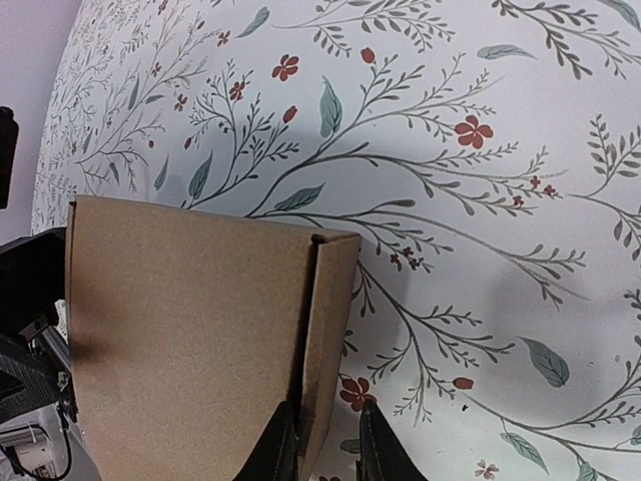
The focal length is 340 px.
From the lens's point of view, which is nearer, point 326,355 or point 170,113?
point 326,355

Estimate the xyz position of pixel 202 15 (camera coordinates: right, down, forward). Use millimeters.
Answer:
(-91, -169, 211)

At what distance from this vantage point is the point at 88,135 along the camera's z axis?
0.309m

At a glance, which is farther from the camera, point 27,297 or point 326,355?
point 27,297

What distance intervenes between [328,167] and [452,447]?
137 mm

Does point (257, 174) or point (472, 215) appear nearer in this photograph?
point (472, 215)

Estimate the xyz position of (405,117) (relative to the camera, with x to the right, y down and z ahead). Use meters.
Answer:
(0.035, -0.051, 0.136)

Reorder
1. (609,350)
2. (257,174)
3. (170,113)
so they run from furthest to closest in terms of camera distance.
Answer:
1. (170,113)
2. (257,174)
3. (609,350)

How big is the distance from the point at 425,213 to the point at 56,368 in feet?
1.684

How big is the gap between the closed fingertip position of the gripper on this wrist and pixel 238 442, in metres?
0.036

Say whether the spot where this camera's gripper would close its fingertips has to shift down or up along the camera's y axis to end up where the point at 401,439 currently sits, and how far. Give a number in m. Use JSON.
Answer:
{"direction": "down", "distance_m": 0.037}

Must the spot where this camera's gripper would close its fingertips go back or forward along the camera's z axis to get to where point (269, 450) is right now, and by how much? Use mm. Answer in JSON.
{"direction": "back", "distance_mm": 27}

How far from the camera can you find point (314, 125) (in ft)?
0.518

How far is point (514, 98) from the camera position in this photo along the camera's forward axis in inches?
4.42

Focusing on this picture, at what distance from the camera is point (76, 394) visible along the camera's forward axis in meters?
0.124

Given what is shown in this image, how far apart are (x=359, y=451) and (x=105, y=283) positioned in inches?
5.37

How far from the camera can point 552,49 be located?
10.2 centimetres

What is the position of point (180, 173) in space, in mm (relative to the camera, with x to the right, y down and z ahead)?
(-93, -43, 210)

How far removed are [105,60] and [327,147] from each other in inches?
13.35

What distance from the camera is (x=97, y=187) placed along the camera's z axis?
0.284 metres

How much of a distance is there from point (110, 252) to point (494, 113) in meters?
0.158

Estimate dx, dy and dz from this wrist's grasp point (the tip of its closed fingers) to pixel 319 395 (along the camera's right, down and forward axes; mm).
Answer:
(-2, -3, 7)

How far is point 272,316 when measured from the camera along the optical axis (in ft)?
0.313

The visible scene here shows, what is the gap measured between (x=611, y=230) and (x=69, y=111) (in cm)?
55.8

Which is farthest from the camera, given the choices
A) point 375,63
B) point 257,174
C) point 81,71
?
point 81,71

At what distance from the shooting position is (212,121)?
0.642ft

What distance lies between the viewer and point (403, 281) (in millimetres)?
135
